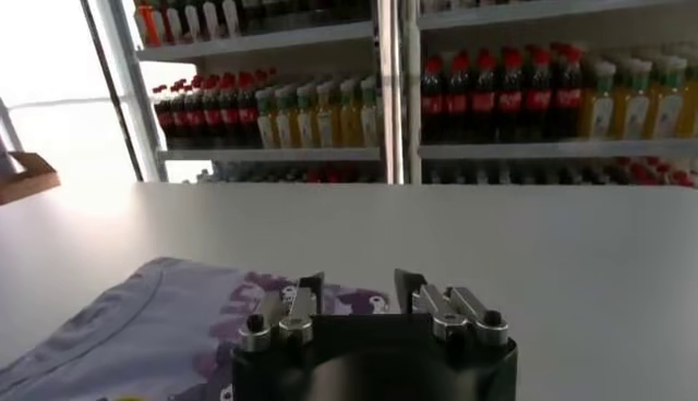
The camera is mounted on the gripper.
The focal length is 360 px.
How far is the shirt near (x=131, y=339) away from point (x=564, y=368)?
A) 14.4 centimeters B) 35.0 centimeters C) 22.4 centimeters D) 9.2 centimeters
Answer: B)
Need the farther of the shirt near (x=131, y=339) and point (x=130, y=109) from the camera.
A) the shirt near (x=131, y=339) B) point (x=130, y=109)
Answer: B)
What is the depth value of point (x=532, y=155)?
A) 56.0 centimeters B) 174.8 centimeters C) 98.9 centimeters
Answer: C)
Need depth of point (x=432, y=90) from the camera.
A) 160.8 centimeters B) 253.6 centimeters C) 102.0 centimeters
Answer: C)
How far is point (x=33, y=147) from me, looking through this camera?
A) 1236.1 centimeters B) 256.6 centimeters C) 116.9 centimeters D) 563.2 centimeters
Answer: B)
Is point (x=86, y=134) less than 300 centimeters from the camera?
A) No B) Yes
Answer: B)
